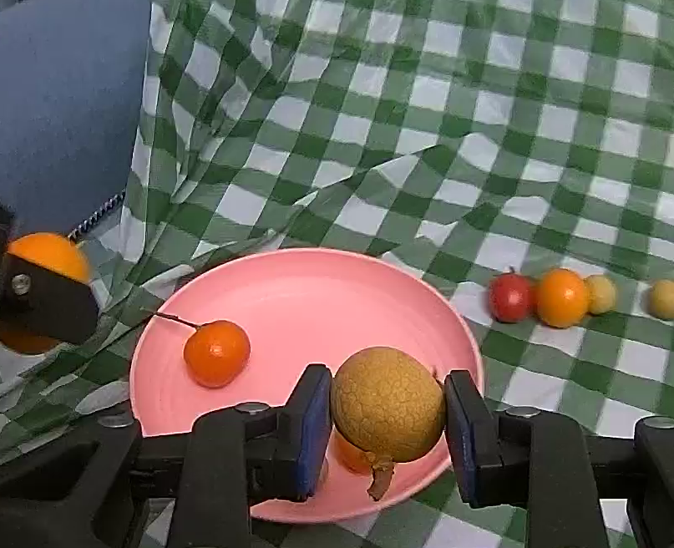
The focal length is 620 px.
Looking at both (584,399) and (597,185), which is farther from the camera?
(597,185)

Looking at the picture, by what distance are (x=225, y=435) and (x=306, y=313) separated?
310 mm

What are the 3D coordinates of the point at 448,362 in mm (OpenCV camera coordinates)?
(65, 53, 362)

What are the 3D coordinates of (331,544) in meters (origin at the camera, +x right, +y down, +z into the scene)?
(-0.004, 0.134, 0.291)

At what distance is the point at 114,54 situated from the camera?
0.428 meters

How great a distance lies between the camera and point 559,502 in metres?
0.070

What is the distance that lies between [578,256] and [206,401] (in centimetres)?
28.5

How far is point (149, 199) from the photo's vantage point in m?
0.425

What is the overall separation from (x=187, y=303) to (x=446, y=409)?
0.926 ft

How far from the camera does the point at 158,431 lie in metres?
0.323

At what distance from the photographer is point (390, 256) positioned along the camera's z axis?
0.447 metres

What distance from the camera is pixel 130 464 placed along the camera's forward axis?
87 mm

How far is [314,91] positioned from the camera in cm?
56.6

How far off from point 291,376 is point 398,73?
0.334m

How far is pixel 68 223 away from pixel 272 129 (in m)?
0.209

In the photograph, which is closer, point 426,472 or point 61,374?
point 426,472

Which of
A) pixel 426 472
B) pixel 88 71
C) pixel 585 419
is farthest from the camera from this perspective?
pixel 88 71

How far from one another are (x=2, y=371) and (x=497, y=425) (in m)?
0.324

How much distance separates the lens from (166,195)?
1.448ft

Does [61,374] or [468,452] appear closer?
[468,452]

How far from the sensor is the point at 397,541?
0.292 meters

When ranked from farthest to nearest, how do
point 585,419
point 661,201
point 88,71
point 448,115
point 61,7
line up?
point 448,115, point 661,201, point 61,7, point 88,71, point 585,419

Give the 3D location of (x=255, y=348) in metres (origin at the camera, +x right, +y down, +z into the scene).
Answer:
(-0.050, 0.046, 0.380)
